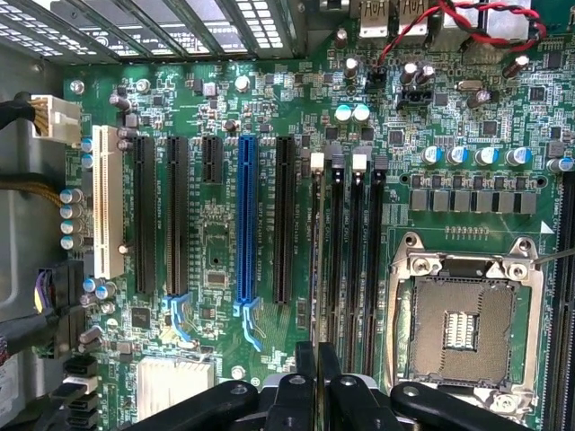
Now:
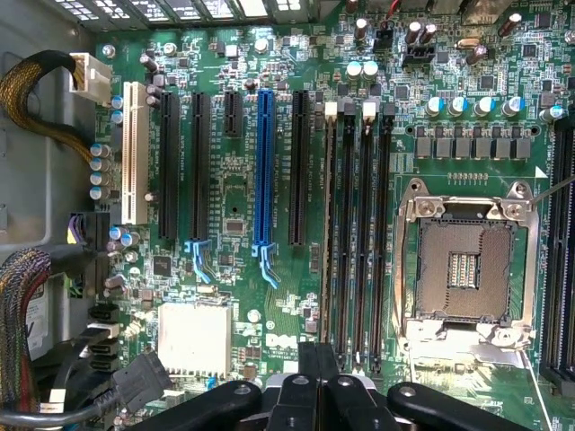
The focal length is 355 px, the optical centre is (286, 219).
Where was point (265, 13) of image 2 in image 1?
[245, 50]
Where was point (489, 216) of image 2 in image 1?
[489, 275]
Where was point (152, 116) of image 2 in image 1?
[125, 159]
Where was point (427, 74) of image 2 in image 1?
[424, 118]
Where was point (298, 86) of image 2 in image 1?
[283, 129]
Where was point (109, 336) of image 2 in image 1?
[86, 392]
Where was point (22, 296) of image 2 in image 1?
out of view
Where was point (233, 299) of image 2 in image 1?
[215, 354]
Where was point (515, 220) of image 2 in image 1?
[517, 280]
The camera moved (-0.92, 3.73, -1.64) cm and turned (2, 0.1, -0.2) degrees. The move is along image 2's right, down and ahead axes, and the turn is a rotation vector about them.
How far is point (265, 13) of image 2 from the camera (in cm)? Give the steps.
Match in image 1: (245, 50)
Lens distortion: small
Without the rotation = (245, 50) rotated by (-2, -0.1, 0.2) degrees = (246, 65)
Parallax in y = 65 - 13 = 52 px
Pixels from centre = 65 - 219 = -154 px
Depth = (focal length * move down - pixels from centre * move ahead) / parallax = (355 * 3.73 - (-154) * (-1.64)) / 52 = (1324.15 - 252.56) / 52 = 1071.59 / 52 = 20.6 cm
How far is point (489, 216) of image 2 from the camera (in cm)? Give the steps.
Match in image 1: (489, 275)
Lens distortion: small
Without the rotation = (489, 275) rotated by (-2, -0.1, 0.2) degrees = (489, 288)
Parallax in y = 288 - 216 = 72 px
Pixels from centre = 288 - 219 = 69 px
Depth = (focal length * move down - pixels from centre * move ahead) / parallax = (355 * 3.73 - 69 * (-1.64)) / 72 = (1324.15 - (-113.16)) / 72 = 1437.31 / 72 = 20.0 cm
